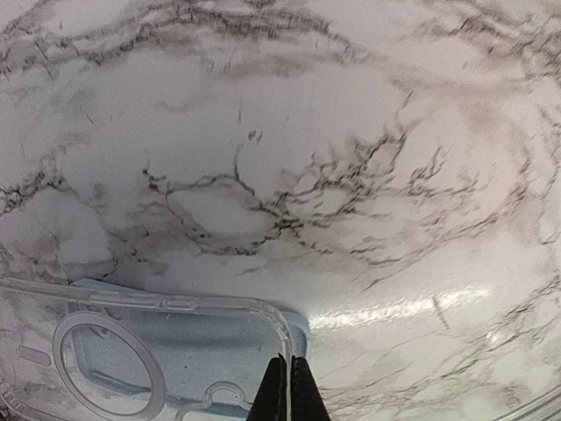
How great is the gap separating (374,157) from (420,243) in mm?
55

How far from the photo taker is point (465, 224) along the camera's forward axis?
157 millimetres

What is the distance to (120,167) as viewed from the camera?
151mm

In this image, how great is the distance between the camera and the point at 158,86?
149mm

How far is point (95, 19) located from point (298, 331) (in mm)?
245

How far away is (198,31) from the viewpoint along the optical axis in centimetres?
14.7

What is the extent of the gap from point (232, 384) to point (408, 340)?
0.111 metres

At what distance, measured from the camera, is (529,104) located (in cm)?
15.3

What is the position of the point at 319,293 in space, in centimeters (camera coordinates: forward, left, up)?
(15.7, -1.8, -4.2)

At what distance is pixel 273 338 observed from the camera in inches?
6.17

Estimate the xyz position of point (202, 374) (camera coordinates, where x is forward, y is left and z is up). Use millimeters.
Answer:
(157, 50, -95)

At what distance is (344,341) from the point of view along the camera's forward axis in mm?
159

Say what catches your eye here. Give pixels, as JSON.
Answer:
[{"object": "clear phone case", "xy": [149, 351]}]

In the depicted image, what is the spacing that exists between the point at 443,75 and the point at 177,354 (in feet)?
0.770

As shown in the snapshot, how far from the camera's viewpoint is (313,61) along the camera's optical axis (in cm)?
15.0
